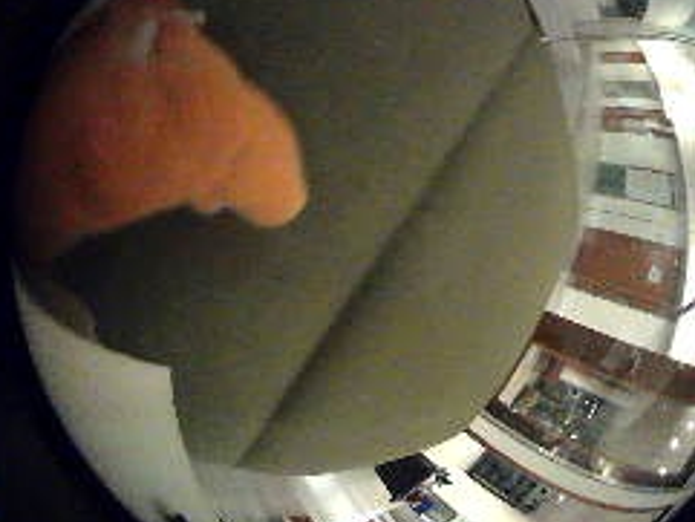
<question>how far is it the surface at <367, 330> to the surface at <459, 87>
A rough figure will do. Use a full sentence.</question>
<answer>The surface at <459, 87> lies at a distance from the surface at <367, 330> of about 0.20m.</answer>
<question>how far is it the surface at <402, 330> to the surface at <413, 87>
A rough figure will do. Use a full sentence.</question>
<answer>The surface at <413, 87> lies at a distance from the surface at <402, 330> of about 0.18m.</answer>
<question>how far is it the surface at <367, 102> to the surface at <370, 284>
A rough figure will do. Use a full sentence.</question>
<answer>The surface at <370, 284> lies at a distance from the surface at <367, 102> of about 0.11m.</answer>
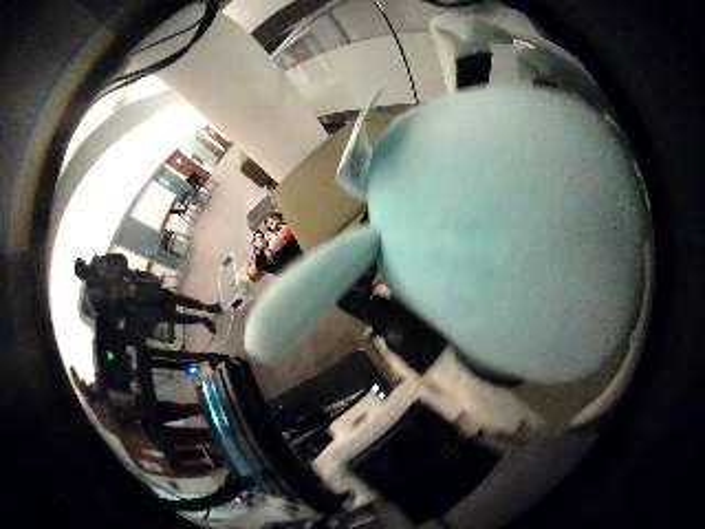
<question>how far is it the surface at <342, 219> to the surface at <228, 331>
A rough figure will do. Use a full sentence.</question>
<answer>The surface at <228, 331> lies at a distance from the surface at <342, 219> of about 1.66m.</answer>
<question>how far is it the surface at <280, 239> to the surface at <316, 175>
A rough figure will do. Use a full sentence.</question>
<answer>The surface at <316, 175> lies at a distance from the surface at <280, 239> of about 0.57m.</answer>
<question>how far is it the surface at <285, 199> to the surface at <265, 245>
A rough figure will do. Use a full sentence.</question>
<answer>The surface at <265, 245> lies at a distance from the surface at <285, 199> of about 0.65m.</answer>
